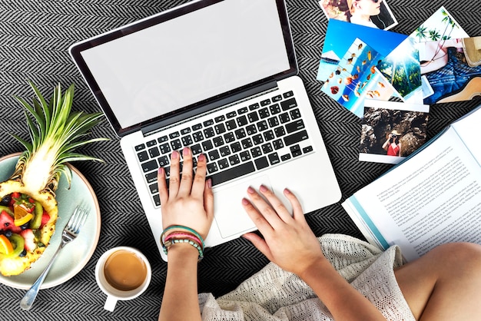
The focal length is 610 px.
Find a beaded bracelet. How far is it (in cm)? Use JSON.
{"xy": [181, 229], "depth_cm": 95.5}
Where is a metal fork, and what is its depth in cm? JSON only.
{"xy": [65, 239], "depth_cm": 95.6}
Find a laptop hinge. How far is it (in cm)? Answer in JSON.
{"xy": [210, 108], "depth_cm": 96.8}
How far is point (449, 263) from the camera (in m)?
0.949
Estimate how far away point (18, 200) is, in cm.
90.8
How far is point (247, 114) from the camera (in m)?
0.971
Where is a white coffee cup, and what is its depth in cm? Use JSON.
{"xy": [123, 275], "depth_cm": 97.2}
